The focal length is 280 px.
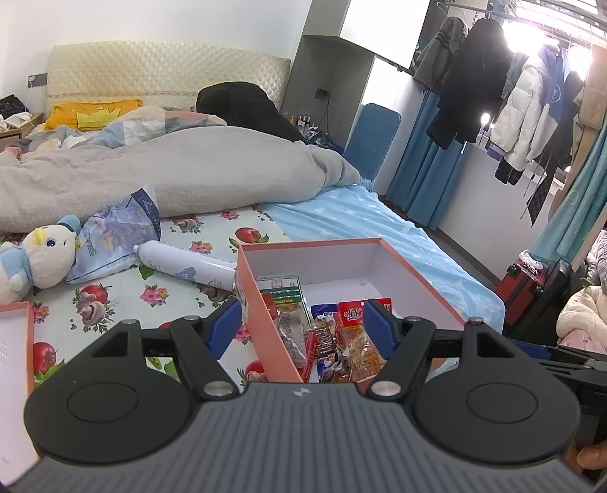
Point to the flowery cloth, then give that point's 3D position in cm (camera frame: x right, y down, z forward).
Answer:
(114, 300), at (-35.8, 11.8, 44.4)

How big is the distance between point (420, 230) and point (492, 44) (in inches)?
46.12

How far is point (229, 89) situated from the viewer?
1228 mm

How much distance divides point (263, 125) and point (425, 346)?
1317mm

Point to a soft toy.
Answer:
(38, 262)

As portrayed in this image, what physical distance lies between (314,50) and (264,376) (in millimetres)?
2319

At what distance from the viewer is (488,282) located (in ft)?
6.667

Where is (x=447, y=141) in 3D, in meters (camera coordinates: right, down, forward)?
(0.883, -0.589, 1.510)

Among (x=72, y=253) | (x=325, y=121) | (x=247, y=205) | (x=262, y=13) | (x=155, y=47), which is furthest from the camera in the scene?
(x=325, y=121)

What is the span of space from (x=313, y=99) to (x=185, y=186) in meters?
1.877

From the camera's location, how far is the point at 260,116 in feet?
4.073

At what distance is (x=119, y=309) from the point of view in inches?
17.07

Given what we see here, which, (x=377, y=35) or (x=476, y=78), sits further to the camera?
(x=377, y=35)

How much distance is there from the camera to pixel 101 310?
415 millimetres

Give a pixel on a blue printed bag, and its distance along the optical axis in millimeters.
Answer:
(114, 243), 510 millimeters

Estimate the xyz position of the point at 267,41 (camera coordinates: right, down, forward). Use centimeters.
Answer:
(-27.5, -149.9, 178.4)

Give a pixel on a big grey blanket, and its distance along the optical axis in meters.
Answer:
(171,175), 0.738 meters

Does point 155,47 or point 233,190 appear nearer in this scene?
point 233,190

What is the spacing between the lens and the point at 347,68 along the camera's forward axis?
198.1cm

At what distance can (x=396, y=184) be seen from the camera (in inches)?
105.45

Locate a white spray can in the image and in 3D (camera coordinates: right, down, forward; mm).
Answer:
(186, 267), at (-229, 59, 525)

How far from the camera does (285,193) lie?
91.8 centimetres
